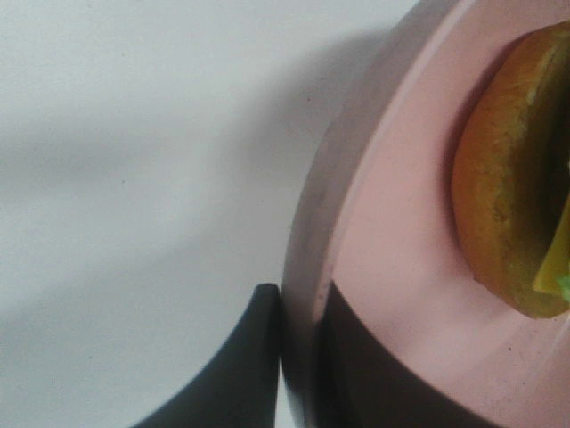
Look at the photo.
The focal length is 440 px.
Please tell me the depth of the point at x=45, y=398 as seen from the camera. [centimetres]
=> 17.8
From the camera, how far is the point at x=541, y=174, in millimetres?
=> 142
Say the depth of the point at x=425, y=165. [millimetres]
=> 147
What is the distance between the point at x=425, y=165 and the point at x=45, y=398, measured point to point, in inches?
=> 6.7
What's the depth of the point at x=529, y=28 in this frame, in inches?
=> 5.6
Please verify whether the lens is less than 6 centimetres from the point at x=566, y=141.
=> nope
